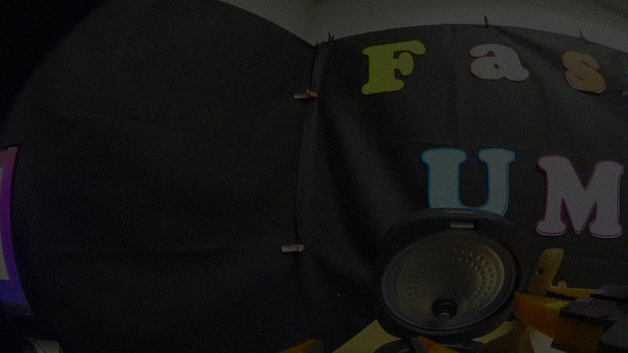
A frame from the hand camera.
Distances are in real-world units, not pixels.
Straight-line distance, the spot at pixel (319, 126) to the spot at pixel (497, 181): seventy-seven centimetres.
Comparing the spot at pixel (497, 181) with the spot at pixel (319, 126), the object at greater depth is the spot at pixel (319, 126).
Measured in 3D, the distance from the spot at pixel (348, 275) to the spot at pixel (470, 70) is one hundred seven centimetres.
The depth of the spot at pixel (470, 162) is seventy-six centimetres.
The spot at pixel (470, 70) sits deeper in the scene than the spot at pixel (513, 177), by fourteen centimetres.
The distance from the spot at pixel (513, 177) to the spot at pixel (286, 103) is ninety-three centimetres.
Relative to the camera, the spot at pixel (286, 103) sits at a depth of one hundred five centimetres.
